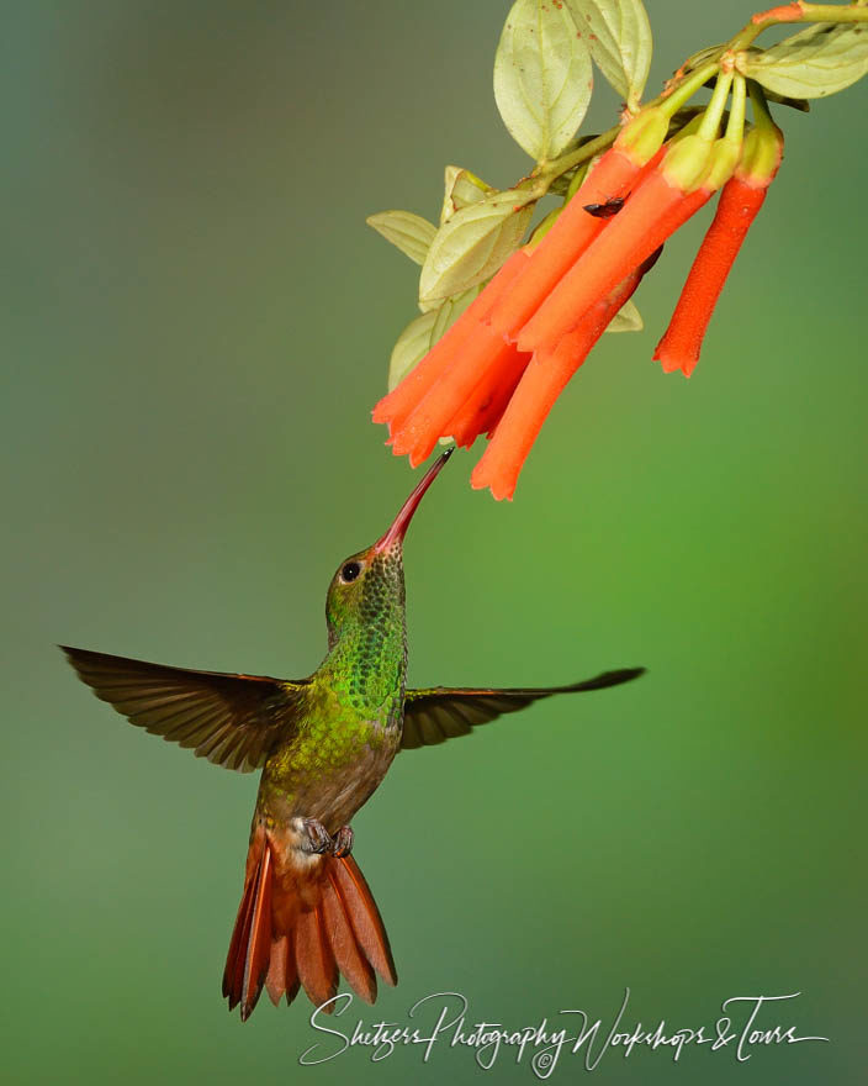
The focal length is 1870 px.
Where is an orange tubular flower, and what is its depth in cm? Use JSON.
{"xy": [720, 246], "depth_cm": 26.5}
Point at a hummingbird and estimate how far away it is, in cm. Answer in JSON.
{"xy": [312, 769], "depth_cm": 36.7}
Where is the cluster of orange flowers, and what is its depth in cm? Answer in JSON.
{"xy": [588, 284], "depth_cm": 25.4}
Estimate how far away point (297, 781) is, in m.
0.369
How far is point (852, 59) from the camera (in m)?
0.250
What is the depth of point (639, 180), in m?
0.257
